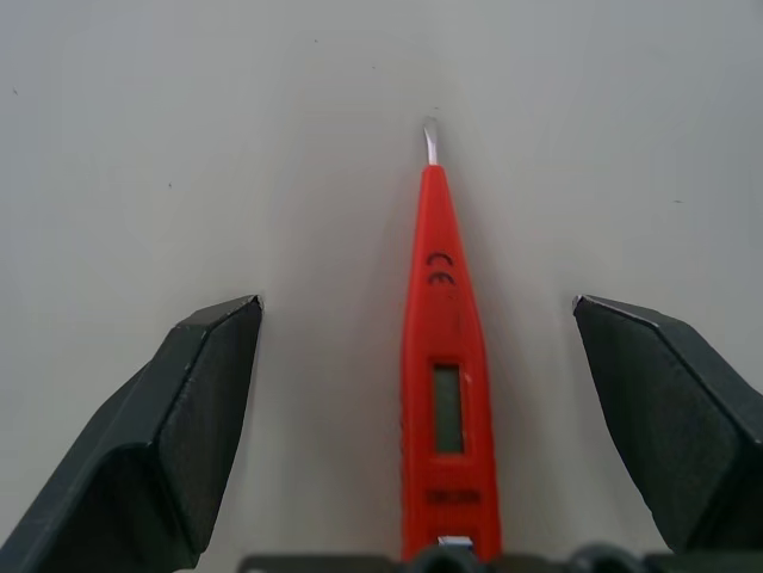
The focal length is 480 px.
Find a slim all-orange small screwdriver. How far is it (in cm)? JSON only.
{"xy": [442, 393], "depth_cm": 9.1}
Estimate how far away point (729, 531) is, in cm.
6.2
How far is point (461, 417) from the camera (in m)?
0.09
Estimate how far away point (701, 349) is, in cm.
7.0
